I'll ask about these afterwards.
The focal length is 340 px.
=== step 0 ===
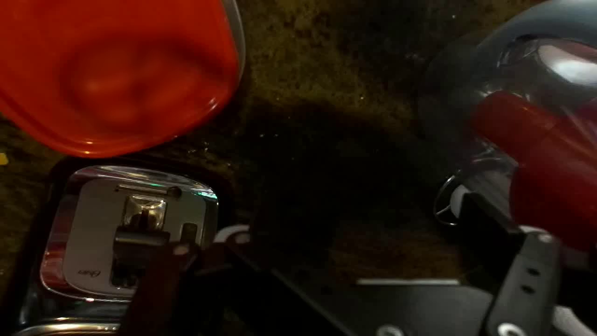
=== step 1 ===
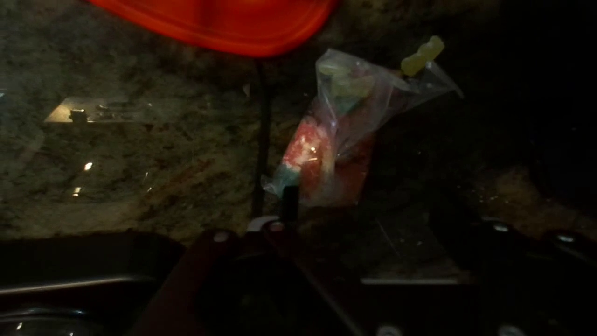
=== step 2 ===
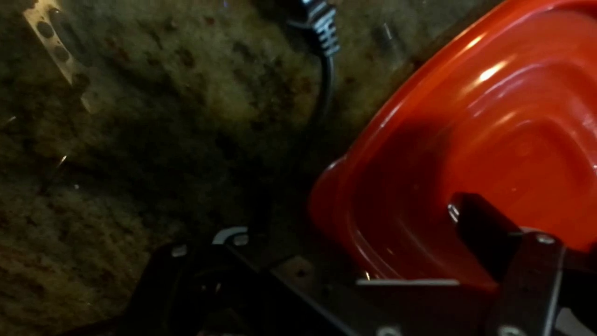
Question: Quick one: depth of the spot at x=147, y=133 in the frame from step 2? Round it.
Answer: 15 centimetres.

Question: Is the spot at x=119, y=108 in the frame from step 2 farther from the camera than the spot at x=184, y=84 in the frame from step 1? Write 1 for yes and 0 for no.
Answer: 0

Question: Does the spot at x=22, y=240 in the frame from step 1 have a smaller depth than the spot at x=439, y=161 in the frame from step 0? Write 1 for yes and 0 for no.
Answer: 1

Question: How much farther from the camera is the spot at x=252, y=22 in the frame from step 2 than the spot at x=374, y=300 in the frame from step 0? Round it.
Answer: 5 centimetres.

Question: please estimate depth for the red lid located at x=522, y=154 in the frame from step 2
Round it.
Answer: 16 centimetres.

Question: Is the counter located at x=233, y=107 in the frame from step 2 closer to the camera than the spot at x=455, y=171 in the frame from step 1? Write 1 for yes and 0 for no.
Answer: 1

